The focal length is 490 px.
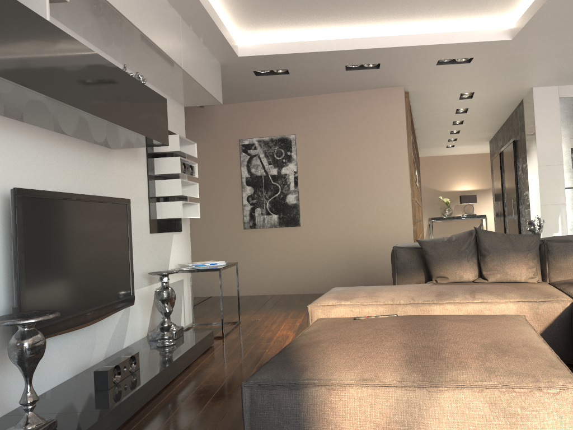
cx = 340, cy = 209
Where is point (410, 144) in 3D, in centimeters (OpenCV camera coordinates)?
(89, -84, 628)

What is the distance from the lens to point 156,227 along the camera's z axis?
396 cm

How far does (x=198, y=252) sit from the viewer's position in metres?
6.50

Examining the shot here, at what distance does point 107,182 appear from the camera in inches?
127

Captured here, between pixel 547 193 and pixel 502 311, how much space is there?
13.3 feet

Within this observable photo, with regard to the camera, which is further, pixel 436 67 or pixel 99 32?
pixel 436 67

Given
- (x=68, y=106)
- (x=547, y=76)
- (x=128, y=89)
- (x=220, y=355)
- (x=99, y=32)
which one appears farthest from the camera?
(x=547, y=76)

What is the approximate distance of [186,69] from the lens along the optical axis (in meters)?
3.77

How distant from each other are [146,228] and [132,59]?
125 centimetres

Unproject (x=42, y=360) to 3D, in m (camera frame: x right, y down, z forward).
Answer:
(-1.50, 0.75, 2.47)

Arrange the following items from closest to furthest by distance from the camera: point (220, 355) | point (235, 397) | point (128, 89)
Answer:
point (235, 397)
point (128, 89)
point (220, 355)

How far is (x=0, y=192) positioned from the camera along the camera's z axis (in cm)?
224

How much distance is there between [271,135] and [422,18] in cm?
259

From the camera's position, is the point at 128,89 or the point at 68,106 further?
the point at 128,89

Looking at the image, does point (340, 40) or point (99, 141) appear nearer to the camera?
point (99, 141)

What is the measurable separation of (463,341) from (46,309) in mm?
1900

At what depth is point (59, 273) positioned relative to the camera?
2.42m

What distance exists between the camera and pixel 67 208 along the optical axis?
2524mm

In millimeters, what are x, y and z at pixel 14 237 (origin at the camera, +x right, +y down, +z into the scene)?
(-1415, 117, 2137)

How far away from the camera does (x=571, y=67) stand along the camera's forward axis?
18.4 ft

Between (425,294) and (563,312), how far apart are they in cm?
78

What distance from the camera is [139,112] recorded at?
2.88 meters

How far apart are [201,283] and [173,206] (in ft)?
8.96
